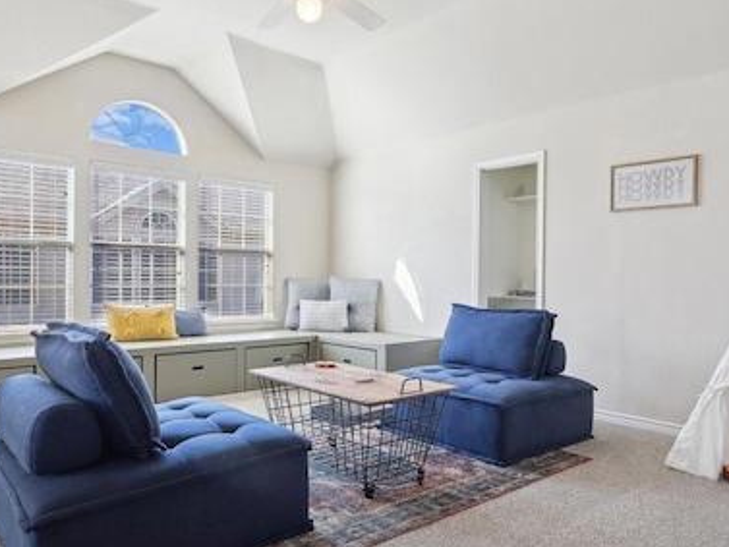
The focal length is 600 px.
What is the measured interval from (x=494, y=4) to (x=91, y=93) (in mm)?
3531

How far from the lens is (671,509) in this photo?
2.90 meters

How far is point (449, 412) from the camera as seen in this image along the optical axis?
376cm

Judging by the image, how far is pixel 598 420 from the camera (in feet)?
15.1

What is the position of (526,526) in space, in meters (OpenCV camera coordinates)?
(0.71, 1.12, 2.67)

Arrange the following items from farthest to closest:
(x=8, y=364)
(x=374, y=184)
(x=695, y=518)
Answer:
(x=374, y=184)
(x=8, y=364)
(x=695, y=518)

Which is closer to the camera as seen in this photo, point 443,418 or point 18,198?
point 443,418

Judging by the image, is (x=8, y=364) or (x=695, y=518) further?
(x=8, y=364)

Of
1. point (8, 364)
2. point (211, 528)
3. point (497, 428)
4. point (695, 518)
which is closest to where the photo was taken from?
point (211, 528)

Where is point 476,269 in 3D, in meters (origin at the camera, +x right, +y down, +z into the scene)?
(1.02, -0.03, 5.57)

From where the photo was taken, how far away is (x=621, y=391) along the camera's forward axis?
179 inches

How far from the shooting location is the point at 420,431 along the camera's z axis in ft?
12.4

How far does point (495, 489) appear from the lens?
310cm

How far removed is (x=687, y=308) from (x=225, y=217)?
4339mm

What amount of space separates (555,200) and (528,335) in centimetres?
139

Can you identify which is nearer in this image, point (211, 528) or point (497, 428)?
point (211, 528)

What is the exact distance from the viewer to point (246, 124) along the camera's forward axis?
20.0 feet

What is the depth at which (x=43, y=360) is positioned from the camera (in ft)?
8.31

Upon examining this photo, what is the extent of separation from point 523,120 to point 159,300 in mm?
3764

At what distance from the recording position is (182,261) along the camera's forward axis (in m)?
6.00

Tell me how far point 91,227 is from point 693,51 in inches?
194

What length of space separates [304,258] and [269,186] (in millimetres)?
905

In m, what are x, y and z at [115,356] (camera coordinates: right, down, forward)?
(-0.90, 0.30, 2.15)
